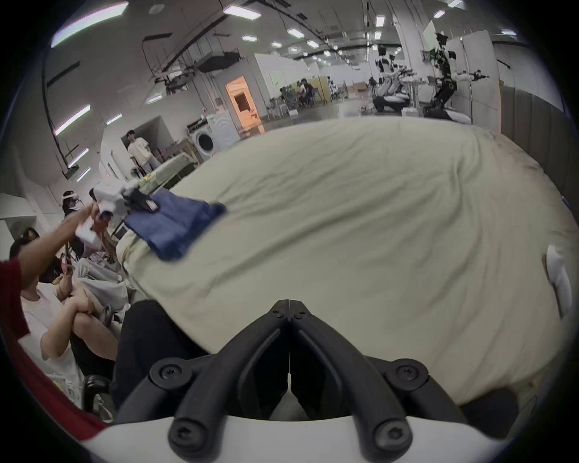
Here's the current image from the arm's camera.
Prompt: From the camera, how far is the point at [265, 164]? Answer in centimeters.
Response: 51.4

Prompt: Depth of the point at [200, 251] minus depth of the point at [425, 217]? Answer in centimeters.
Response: 9.1

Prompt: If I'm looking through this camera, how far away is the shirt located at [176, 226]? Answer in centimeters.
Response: 32.8

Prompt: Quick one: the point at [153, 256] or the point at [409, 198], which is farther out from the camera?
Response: point at [153, 256]

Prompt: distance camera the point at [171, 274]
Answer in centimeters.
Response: 26.9

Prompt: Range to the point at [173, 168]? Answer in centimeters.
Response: 143.6

